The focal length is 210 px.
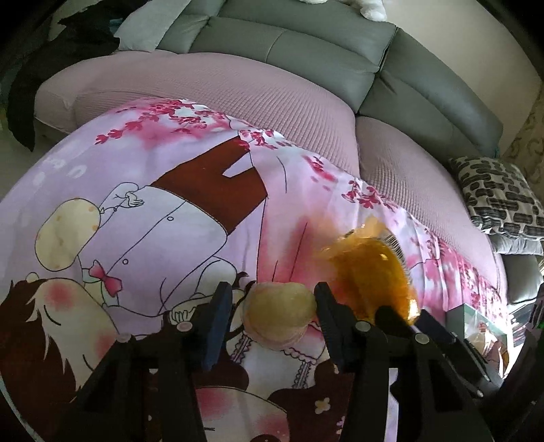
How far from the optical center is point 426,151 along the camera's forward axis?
0.596 metres

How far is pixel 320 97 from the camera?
49.1 cm

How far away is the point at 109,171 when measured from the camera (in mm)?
137

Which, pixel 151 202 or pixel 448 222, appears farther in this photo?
pixel 448 222

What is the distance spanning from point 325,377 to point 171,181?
187 mm

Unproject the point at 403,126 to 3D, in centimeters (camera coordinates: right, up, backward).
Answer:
(51.2, 42.0, -61.4)

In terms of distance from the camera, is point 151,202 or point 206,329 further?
point 151,202

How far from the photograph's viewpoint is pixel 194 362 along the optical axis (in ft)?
0.193

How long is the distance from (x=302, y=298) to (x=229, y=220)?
77 millimetres

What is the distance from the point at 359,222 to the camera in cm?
20.6

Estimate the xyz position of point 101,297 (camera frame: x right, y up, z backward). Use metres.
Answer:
(-0.103, -0.038, -0.091)

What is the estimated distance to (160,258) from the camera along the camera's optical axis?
11.8 centimetres

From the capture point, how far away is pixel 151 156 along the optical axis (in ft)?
0.530

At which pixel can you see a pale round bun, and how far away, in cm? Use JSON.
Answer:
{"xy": [277, 315], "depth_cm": 10.5}

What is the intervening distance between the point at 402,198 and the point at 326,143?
0.550 ft

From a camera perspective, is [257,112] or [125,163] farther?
[257,112]

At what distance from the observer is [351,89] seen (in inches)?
24.19

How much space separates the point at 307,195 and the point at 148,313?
167 millimetres
